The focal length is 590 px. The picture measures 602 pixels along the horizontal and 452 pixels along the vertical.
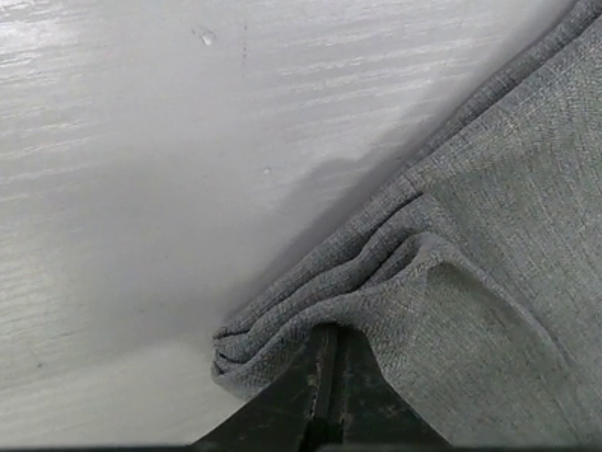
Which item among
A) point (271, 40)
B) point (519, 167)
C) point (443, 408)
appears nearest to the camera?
point (271, 40)

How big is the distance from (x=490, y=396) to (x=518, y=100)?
99mm

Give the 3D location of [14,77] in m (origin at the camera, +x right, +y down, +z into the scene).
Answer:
(-0.059, -0.031, 0.132)

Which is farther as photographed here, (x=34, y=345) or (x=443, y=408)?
(x=443, y=408)

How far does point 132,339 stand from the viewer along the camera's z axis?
159 mm

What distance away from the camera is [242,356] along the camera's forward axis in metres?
0.161

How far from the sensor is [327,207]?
0.159m

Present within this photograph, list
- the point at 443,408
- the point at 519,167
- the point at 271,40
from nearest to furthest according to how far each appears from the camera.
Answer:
the point at 271,40 < the point at 519,167 < the point at 443,408

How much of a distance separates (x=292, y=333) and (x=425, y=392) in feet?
0.188

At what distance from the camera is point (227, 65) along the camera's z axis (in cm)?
14.1

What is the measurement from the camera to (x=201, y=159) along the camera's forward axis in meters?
0.147

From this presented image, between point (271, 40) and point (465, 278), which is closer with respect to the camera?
point (271, 40)

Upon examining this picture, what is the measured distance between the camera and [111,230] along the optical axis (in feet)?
0.485

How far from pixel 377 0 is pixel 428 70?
0.022 m

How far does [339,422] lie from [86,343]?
94 millimetres

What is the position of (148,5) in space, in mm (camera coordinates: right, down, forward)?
(-32, -47, 133)

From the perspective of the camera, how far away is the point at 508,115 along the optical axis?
0.155 metres

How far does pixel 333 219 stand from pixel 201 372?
0.057 m

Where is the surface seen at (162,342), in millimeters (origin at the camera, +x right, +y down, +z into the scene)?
(-37, 31, 161)

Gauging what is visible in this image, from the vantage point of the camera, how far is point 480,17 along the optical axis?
15.1 centimetres

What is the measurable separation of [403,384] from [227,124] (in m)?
0.094

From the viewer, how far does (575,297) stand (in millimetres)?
187
